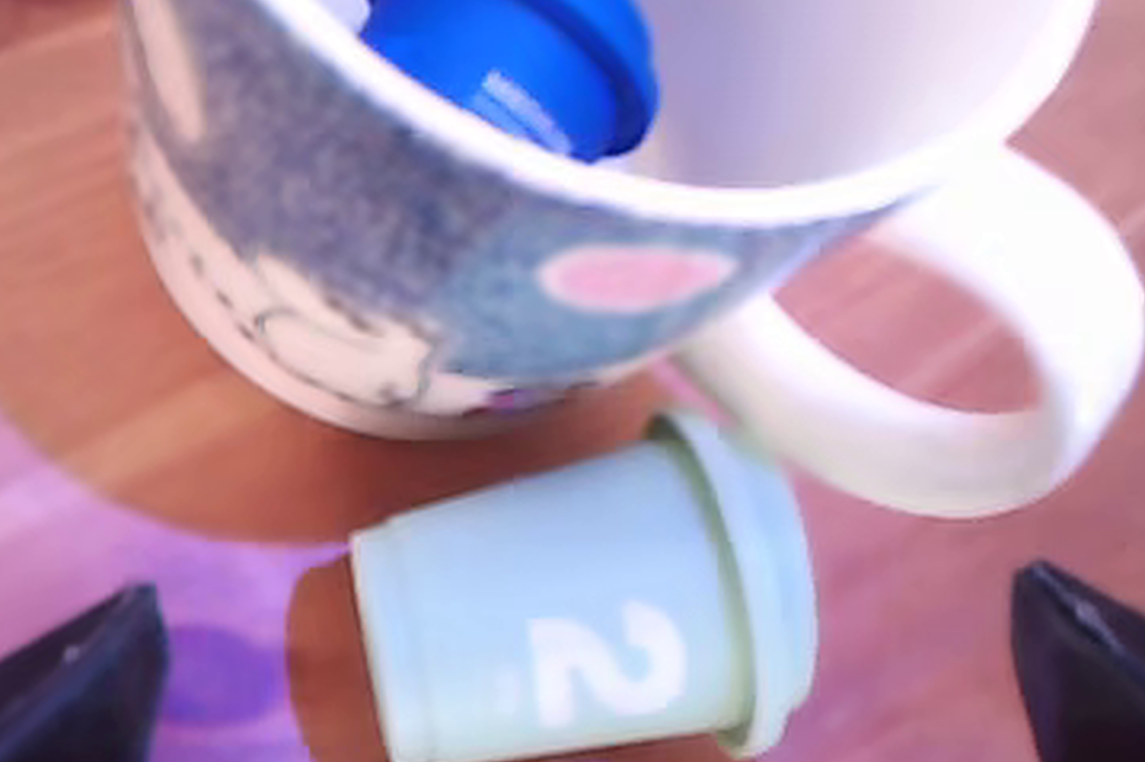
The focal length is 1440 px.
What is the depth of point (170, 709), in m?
0.151
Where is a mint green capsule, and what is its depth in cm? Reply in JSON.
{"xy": [578, 639], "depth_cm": 14.1}
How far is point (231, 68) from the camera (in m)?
0.103
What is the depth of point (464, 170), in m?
0.097
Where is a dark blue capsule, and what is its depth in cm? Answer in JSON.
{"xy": [505, 33], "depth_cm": 14.7}
